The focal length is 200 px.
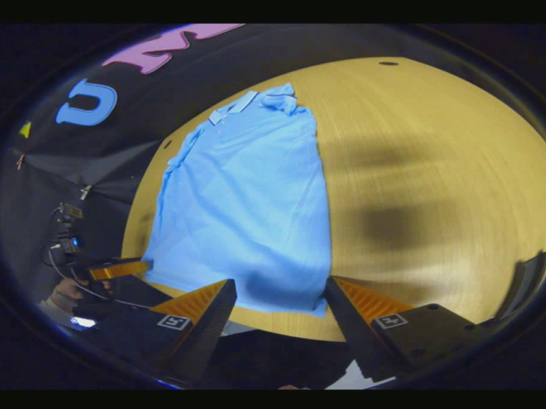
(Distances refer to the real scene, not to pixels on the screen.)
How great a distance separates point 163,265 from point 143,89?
25.41 inches

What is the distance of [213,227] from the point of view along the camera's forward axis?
260 millimetres

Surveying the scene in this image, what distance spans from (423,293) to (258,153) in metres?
0.284

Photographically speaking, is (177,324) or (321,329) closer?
(177,324)

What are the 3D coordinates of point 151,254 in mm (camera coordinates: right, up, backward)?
(-283, -130, -368)

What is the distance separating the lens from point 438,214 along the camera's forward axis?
125 millimetres

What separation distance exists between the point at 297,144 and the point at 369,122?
0.348 ft

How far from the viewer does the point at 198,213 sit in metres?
0.295

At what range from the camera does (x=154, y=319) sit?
0.067m

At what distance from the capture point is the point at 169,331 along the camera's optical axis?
60mm

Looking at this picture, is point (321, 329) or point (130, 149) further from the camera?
point (130, 149)

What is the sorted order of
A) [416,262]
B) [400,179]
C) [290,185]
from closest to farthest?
[416,262], [400,179], [290,185]

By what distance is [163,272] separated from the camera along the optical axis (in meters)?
0.309

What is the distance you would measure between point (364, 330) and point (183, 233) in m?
0.310

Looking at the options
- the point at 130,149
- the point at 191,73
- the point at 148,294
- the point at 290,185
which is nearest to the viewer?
the point at 290,185

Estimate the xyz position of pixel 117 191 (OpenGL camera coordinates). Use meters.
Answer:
(-0.773, 0.077, -0.716)

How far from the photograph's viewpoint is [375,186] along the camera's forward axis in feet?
0.569

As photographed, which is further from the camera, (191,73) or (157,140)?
(157,140)

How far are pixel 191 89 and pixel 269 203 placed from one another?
0.635 metres

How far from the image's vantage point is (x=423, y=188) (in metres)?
0.143

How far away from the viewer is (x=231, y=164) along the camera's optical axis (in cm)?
30.1

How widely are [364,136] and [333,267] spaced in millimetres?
179

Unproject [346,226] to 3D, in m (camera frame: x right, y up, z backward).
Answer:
(0.071, -0.024, -0.173)
